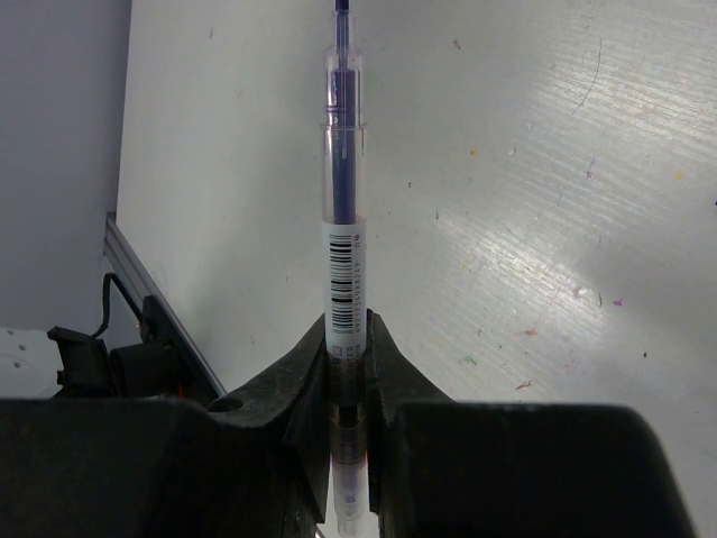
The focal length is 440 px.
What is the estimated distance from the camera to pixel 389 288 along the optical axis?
272 mm

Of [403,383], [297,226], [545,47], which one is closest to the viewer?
[403,383]

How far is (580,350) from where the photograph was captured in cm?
19.3

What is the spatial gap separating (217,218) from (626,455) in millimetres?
431

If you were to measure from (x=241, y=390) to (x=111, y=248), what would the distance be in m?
0.699

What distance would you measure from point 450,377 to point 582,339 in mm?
77

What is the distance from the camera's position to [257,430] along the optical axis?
42 millimetres

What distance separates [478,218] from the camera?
0.732 ft

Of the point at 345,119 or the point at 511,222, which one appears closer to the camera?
the point at 345,119

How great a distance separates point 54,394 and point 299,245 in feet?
0.897

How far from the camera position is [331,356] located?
0.104 m

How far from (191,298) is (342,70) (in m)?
0.452

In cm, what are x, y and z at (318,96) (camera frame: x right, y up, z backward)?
(-2.8, 11.9, -30.4)

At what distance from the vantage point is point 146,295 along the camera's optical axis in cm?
57.2

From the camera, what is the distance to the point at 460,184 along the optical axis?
22.9cm

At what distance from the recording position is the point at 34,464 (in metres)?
0.032

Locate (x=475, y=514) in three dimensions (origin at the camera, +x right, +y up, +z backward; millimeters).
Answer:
(8, -16, -29)

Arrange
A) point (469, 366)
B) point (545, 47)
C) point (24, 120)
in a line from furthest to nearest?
point (24, 120) → point (469, 366) → point (545, 47)

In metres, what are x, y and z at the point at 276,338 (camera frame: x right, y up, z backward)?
(-0.069, -0.058, -0.371)

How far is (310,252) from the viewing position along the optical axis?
0.327 meters

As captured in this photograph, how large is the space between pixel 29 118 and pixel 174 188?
235 millimetres

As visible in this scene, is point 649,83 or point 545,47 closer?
point 649,83
